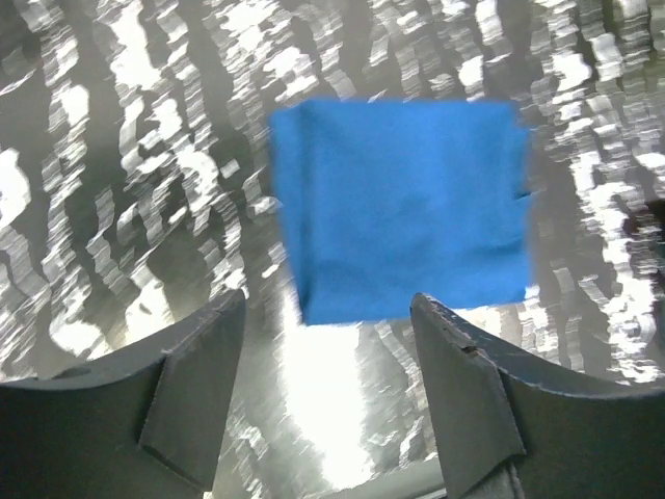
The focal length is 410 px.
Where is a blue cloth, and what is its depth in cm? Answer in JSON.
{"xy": [402, 197], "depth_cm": 36.3}
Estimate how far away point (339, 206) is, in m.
0.35
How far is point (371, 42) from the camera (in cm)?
39.8
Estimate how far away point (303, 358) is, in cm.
35.1
